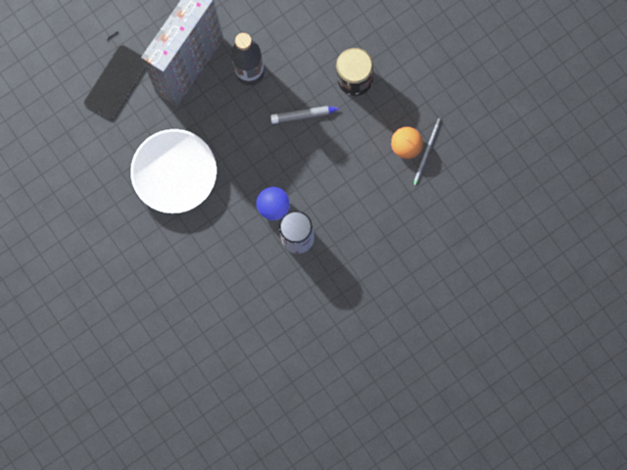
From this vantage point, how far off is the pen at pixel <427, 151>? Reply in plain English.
4.12 m.
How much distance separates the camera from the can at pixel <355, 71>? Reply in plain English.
4.05 m, roughly.
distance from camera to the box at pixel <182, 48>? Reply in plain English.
That's 3.93 m.
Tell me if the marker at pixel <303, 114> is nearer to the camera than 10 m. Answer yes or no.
yes
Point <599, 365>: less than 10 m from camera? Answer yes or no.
yes
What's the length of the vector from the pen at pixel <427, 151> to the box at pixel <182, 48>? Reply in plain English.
0.56 m or so.
